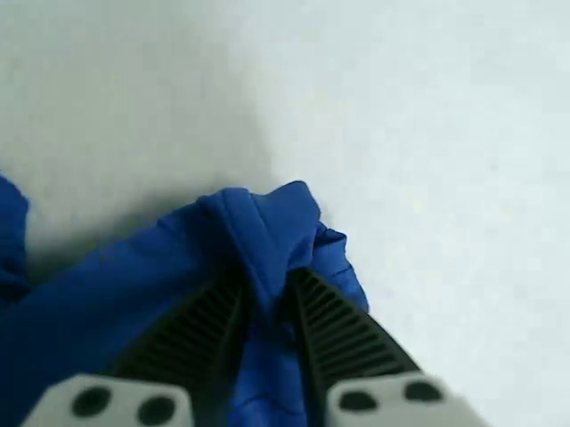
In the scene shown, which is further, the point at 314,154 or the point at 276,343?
the point at 314,154

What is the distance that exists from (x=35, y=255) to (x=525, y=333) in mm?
209

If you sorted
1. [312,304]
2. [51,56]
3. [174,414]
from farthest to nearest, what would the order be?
[51,56]
[312,304]
[174,414]

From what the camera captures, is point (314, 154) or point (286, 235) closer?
point (286, 235)

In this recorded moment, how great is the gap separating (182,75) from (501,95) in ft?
0.412

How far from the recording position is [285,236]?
12.6 cm

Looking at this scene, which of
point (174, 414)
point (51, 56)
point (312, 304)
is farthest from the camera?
point (51, 56)

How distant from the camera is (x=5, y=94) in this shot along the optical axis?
14.4 cm

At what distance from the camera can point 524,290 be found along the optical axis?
179mm

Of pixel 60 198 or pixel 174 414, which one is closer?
pixel 174 414

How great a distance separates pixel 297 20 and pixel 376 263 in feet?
0.329

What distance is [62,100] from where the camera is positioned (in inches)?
5.76

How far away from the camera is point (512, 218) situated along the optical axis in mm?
172

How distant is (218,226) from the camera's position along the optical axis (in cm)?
12.5

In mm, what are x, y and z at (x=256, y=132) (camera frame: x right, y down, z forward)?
(-14, -31, 155)

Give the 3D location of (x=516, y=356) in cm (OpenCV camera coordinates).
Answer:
(10.1, 6.5, 18.4)

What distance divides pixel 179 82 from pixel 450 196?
117mm

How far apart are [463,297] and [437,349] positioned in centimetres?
2.6

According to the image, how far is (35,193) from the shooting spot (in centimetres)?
15.1

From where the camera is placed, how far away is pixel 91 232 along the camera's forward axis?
0.155m

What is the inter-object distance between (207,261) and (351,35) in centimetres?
9.9

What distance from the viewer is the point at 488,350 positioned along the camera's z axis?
0.182 metres

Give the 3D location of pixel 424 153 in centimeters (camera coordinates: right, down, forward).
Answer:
(5.3, -2.5, 16.3)
